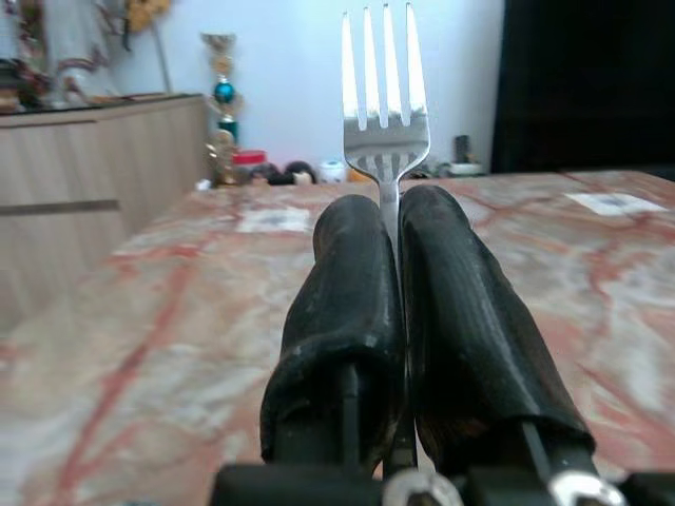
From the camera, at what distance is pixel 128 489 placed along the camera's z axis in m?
0.23

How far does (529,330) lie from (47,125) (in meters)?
0.95

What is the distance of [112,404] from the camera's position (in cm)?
29.3

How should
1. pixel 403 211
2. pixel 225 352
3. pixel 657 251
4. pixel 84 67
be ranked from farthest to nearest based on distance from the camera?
pixel 84 67 → pixel 657 251 → pixel 225 352 → pixel 403 211

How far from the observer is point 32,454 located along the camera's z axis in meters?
0.26

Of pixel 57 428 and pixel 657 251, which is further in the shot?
pixel 657 251

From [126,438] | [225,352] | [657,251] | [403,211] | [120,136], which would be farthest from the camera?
[120,136]

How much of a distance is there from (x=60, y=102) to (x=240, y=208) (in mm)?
558

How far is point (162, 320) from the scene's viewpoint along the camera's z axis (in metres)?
0.39

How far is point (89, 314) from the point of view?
41.2 centimetres

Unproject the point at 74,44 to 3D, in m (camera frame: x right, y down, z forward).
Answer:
(-0.657, -0.508, 1.065)

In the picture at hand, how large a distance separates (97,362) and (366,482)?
35.1 cm

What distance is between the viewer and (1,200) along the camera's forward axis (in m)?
0.85

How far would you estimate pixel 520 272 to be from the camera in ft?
1.45

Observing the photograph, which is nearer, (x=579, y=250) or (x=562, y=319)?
(x=562, y=319)

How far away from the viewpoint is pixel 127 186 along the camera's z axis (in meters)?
0.86

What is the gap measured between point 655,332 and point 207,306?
387mm

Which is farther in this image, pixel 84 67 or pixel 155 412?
pixel 84 67

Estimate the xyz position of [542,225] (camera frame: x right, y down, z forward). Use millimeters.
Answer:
(277, -30, 569)

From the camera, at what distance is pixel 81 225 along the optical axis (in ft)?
2.83

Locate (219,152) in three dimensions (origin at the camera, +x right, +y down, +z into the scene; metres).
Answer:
(-0.346, -0.282, 1.263)

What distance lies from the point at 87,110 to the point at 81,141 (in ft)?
0.20
